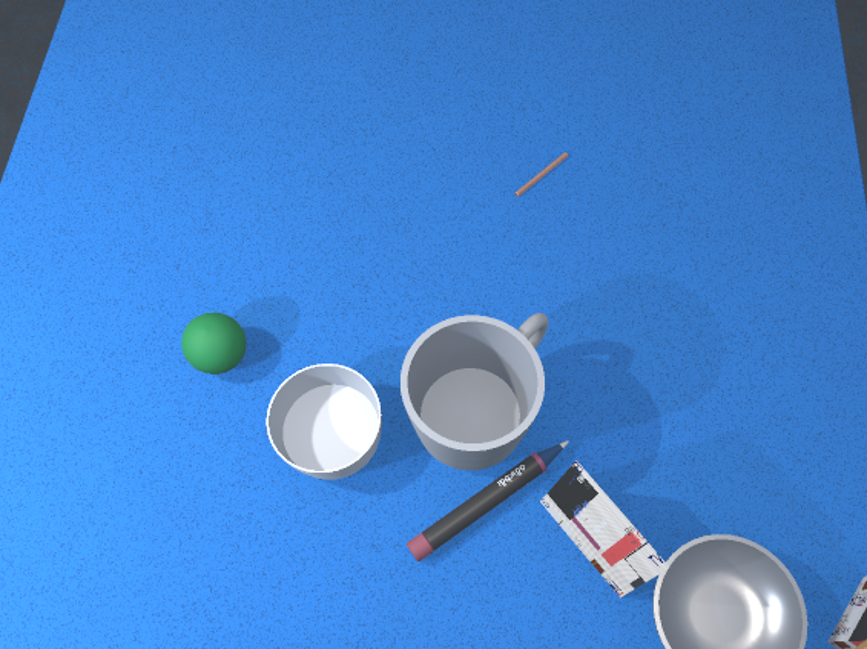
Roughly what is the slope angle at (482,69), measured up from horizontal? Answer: 0 deg
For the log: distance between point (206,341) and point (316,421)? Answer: 9.0cm
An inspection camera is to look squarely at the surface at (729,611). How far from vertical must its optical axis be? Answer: 0 deg
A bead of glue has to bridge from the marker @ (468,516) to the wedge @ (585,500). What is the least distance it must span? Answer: 1.3cm
